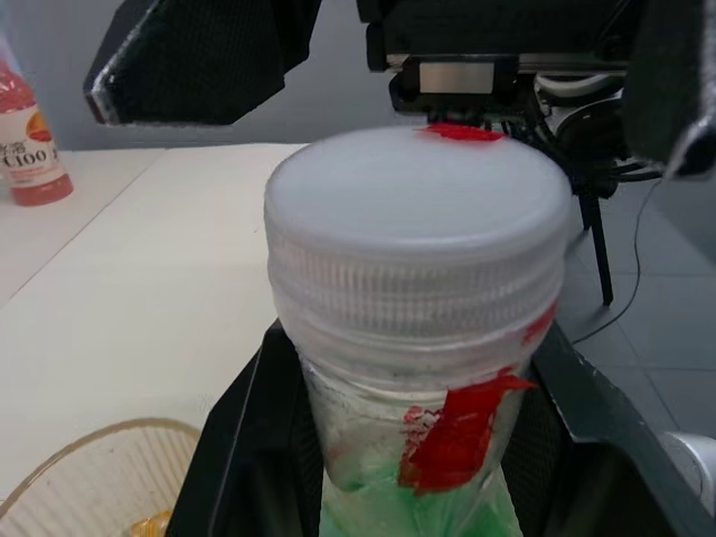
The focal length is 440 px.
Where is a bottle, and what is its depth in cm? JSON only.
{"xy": [384, 335], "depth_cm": 5.0}
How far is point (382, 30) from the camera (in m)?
0.11
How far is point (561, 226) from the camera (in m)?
0.05
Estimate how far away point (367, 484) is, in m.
0.07
